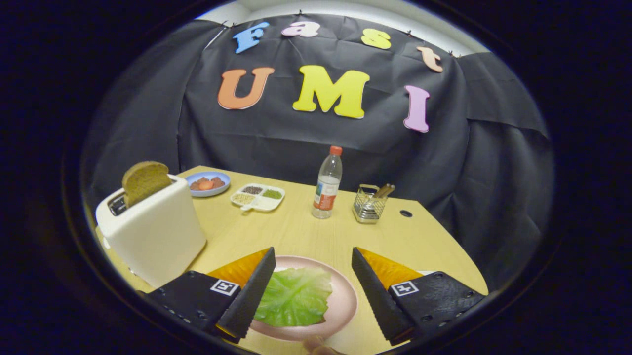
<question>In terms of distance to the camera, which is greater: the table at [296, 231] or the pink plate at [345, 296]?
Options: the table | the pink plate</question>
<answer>the table</answer>
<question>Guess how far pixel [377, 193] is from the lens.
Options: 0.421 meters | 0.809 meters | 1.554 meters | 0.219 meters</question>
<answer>0.421 meters</answer>
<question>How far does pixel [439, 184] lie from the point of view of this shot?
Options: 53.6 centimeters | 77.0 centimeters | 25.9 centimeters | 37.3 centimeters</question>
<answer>77.0 centimeters</answer>
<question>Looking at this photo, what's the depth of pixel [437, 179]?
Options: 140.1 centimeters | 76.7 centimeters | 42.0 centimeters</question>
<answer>76.7 centimeters</answer>
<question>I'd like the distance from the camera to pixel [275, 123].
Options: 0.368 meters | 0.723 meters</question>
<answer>0.723 meters</answer>
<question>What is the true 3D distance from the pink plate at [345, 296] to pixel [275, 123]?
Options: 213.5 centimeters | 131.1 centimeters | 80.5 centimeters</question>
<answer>80.5 centimeters</answer>
